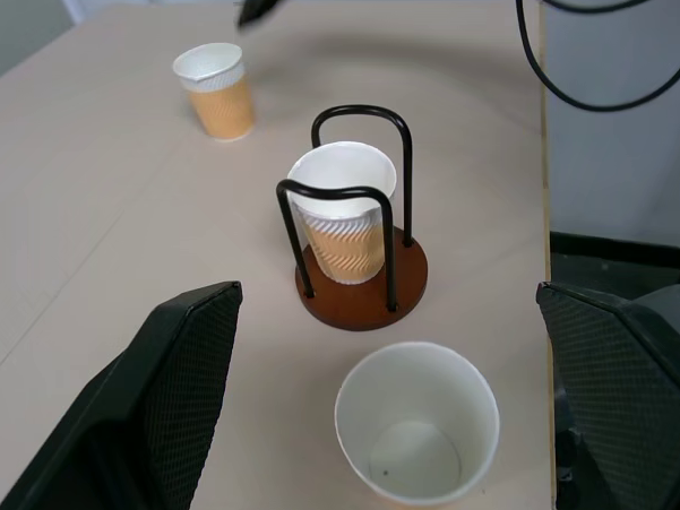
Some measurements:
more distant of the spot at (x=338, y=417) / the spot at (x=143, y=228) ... The spot at (x=143, y=228)
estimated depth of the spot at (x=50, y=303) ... 38cm
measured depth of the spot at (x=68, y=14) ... 101cm
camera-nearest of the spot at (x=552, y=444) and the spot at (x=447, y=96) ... The spot at (x=552, y=444)
